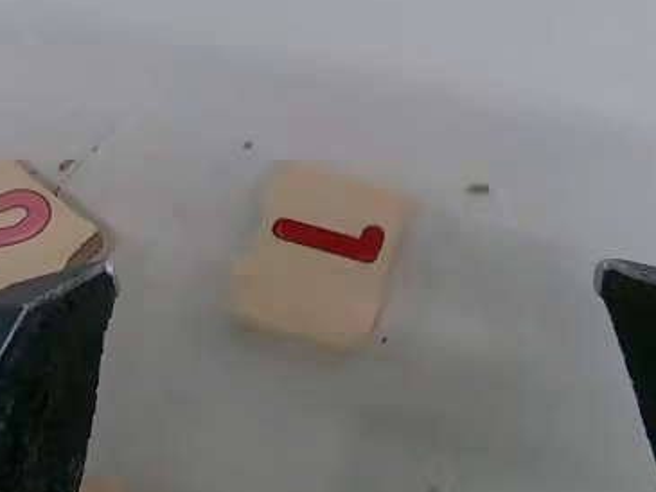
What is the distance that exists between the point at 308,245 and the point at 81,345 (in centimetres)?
5.9

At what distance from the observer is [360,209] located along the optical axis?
14.2cm

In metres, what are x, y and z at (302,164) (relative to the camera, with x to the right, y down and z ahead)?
(-0.005, -0.017, 0.149)

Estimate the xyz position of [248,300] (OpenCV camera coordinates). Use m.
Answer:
(-0.015, 0.010, 0.131)

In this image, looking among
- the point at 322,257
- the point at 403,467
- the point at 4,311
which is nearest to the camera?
the point at 4,311

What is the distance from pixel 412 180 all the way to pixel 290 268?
0.033 m

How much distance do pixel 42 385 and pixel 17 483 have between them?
11 mm

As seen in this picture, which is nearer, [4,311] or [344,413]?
[4,311]

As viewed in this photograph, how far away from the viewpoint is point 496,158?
151mm

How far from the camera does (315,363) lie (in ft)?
0.407

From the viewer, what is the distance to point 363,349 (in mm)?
126

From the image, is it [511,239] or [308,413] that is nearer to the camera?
[308,413]

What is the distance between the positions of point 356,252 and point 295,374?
27 mm

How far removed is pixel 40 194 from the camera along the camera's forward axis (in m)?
0.142

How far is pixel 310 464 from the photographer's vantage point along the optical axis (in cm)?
11.4

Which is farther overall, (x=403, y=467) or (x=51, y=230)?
(x=51, y=230)

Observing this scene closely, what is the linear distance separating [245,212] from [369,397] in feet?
0.149

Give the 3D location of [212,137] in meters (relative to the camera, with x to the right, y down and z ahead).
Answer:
(-0.025, -0.024, 0.153)

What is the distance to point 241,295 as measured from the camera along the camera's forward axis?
131mm

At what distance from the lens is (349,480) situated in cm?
11.3

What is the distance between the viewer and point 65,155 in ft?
0.490

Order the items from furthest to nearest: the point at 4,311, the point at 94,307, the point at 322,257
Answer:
the point at 322,257, the point at 94,307, the point at 4,311

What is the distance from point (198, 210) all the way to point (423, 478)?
67 millimetres
